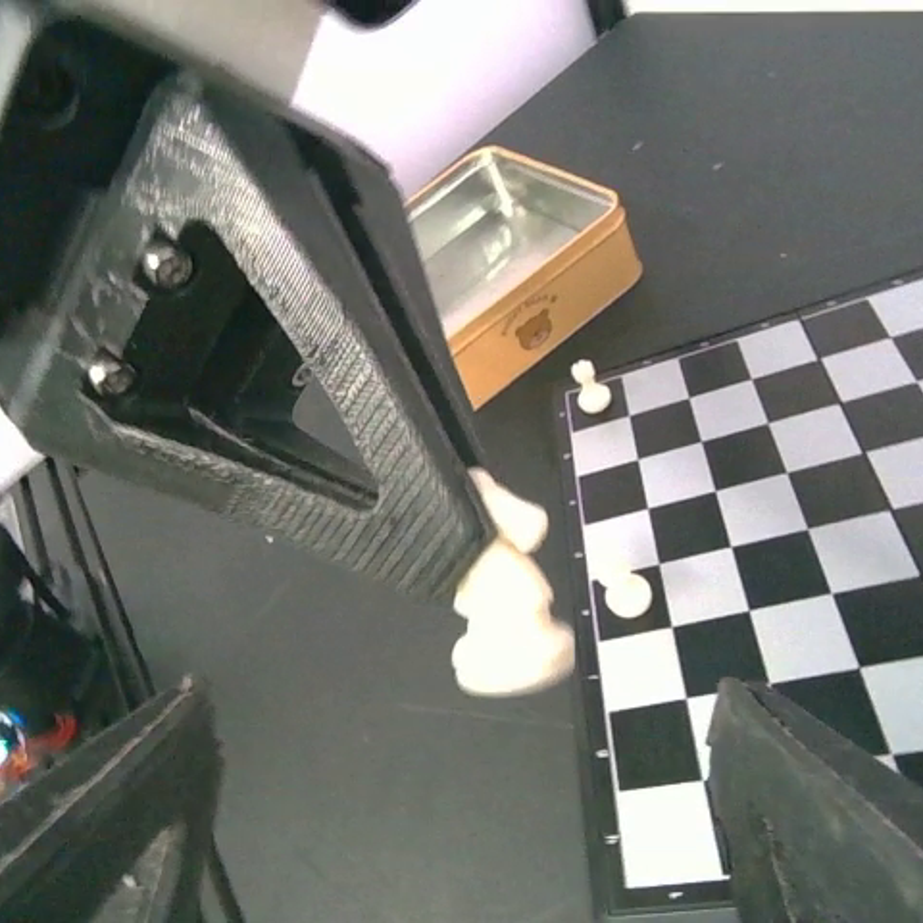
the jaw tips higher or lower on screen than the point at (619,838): higher
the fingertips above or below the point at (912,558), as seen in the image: below
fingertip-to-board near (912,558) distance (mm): 263
